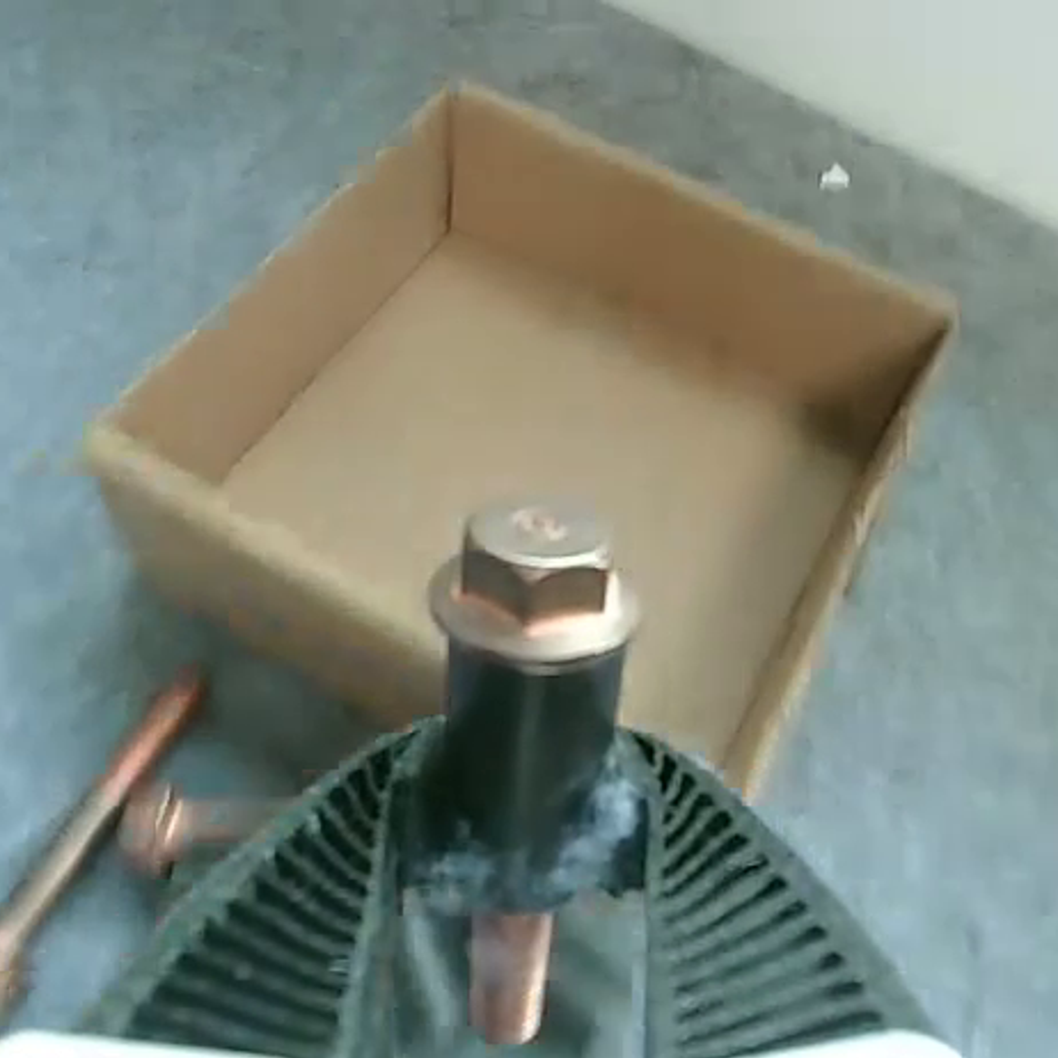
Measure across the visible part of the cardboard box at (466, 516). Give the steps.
Real size: about 15.8 cm
Edge pixels: (376, 716), (631, 155)
Size in the image = sqrt((631 - 376)^2 + (716 - 155)^2) = 616 px
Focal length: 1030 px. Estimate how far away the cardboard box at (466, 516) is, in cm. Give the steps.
Distance from the camera = focal length * real size / size in the image = 1030 * 15.8 / 616 = 26.4 cm
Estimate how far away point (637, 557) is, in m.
0.270
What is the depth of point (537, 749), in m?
0.101
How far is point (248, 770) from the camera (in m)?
0.232
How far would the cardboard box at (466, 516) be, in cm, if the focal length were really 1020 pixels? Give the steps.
Distance from the camera = focal length * real size / size in the image = 1020 * 15.8 / 616 = 26.2 cm
